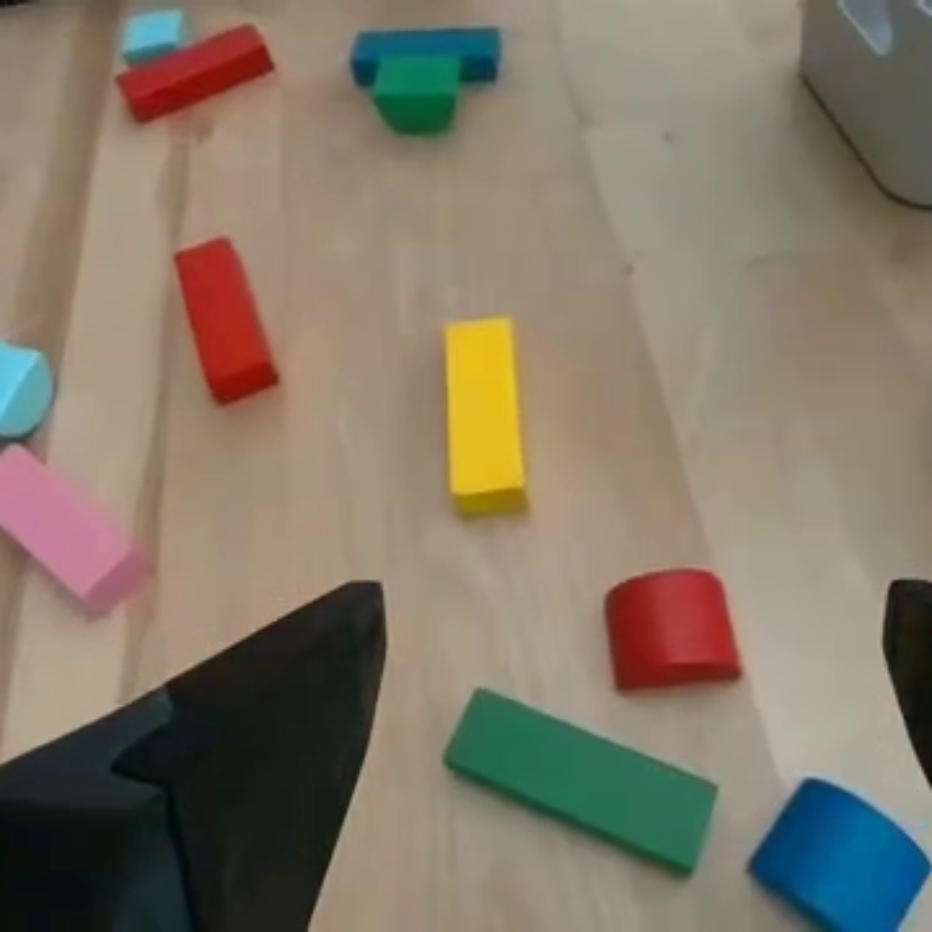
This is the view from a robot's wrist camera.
* **the green bar estimated length:** 7.4 centimeters.
* **depth to the small blue cylinder:** 20.9 centimeters.
* **object width the red half-round block:** 3.6 centimeters.
* **the green bar depth from viewpoint:** 22.9 centimeters.
* **the green bar width (real):** 2.4 centimeters.
* **range the green bar at (578, 775) to the small blue cylinder at (840, 850):** 6.9 centimeters.
